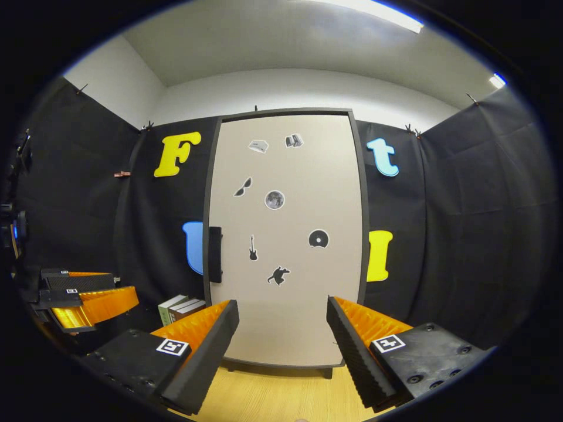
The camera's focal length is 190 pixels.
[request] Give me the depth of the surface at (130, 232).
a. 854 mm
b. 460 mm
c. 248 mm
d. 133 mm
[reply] a
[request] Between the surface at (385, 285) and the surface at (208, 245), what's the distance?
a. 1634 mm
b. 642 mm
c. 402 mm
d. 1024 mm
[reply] d
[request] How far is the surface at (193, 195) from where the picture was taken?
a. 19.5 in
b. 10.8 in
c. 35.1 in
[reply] c
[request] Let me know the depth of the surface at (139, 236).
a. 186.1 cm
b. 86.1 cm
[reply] b
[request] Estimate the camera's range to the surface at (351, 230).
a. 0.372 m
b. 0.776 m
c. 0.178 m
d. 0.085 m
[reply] a
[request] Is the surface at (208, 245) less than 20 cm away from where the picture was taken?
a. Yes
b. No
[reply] b
